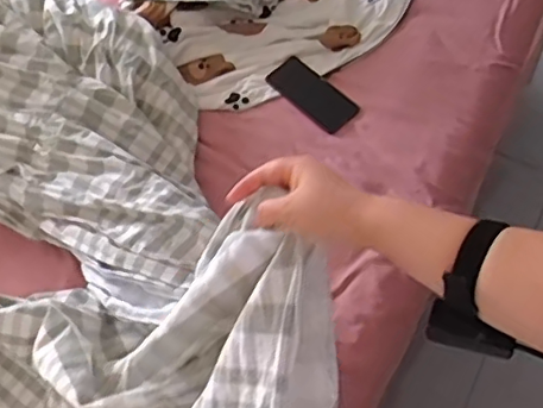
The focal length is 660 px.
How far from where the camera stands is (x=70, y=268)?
1002 mm

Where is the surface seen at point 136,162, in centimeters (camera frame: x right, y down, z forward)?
(-19.5, -6.0, 95.8)

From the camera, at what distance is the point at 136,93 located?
1.071m

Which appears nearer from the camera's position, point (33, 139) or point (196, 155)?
point (33, 139)

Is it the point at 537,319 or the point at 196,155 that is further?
the point at 196,155

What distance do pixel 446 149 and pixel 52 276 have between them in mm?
645

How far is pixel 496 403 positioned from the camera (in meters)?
1.344

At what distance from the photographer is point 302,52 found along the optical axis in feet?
3.880

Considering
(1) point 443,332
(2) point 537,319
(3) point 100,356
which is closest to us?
(2) point 537,319

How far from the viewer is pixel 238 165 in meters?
1.068

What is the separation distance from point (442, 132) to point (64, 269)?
2.082ft

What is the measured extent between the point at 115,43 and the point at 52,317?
49.8 cm

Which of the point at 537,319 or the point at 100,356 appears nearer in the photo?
the point at 537,319

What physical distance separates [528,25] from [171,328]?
3.005ft

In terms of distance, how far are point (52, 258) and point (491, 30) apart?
85.0 cm

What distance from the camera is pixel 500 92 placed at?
114.3 cm

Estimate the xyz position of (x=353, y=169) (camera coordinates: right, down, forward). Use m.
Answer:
(0.132, -0.056, 1.063)

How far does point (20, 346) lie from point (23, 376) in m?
0.074

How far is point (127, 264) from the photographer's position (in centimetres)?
86.5

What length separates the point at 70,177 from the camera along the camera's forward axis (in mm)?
962

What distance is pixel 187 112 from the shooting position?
1.105 metres

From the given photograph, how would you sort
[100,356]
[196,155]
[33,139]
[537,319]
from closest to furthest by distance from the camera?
[537,319], [100,356], [33,139], [196,155]

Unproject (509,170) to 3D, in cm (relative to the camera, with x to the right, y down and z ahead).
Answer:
(58.4, -8.2, 161.9)
